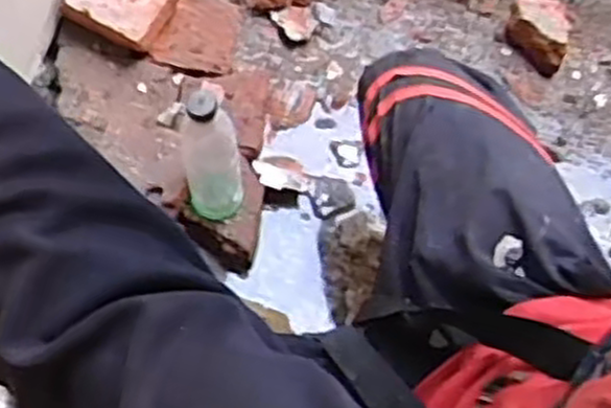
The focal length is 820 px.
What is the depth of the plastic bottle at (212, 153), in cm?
85.1
